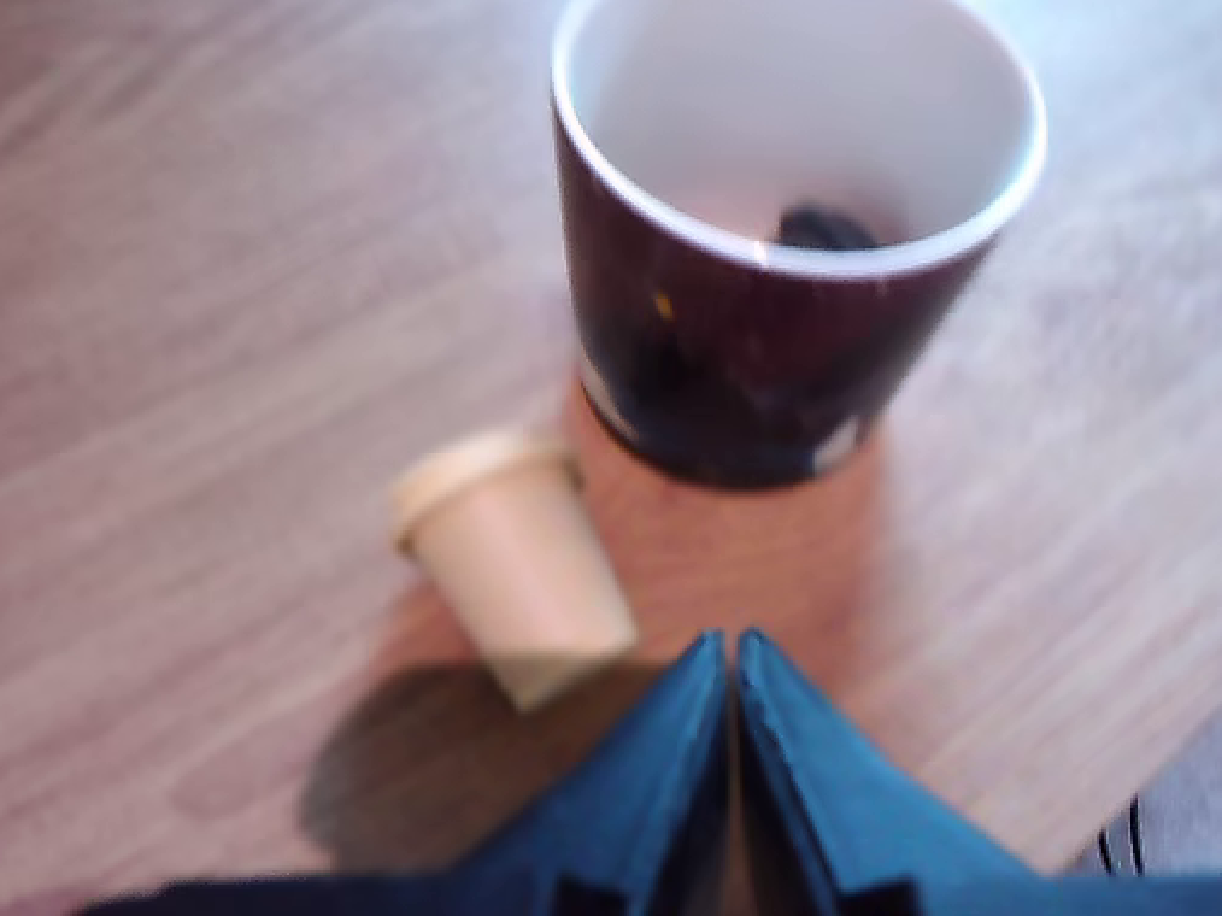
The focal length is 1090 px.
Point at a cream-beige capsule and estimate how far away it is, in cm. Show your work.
Location: (512, 567)
Edges: (452, 443), (585, 676)
Apparent size = sqrt((585 - 452)^2 + (676 - 443)^2) = 268 px
True size ≈ 4.5 cm
Depth = focal length * true size / apparent size = 1090 * 4.5 / 268 = 18.3 cm
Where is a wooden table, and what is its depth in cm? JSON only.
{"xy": [172, 247], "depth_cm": 24.7}
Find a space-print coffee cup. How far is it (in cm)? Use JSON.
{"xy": [796, 201], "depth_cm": 23.2}
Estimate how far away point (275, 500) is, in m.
0.215
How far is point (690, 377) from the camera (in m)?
0.191
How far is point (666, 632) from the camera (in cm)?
20.8
